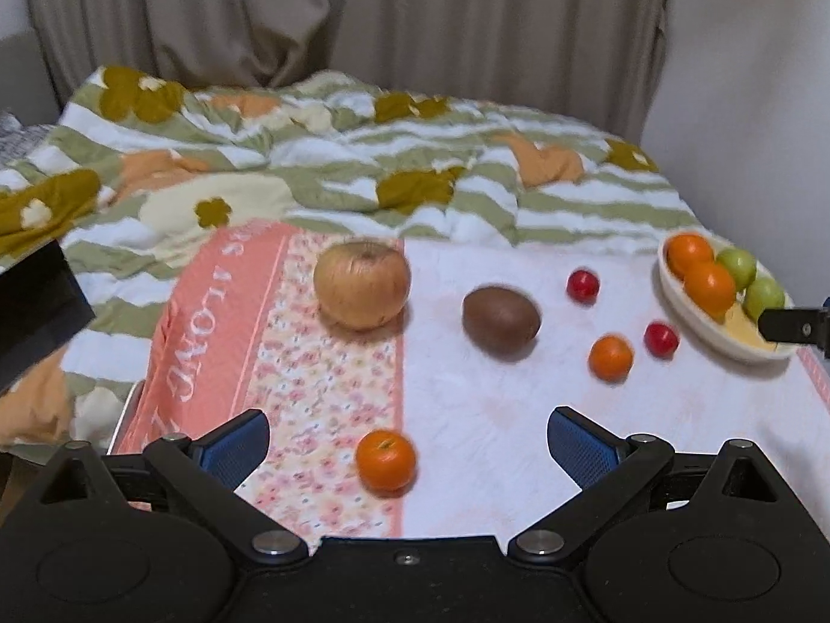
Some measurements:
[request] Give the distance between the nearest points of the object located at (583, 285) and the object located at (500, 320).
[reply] Roughly 75mm.
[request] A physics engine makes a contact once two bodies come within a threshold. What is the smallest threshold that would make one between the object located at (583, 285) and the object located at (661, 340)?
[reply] Roughly 57mm.
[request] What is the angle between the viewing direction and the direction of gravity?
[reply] Roughly 45°.
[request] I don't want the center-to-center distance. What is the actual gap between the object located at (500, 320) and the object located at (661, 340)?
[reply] Roughly 111mm.
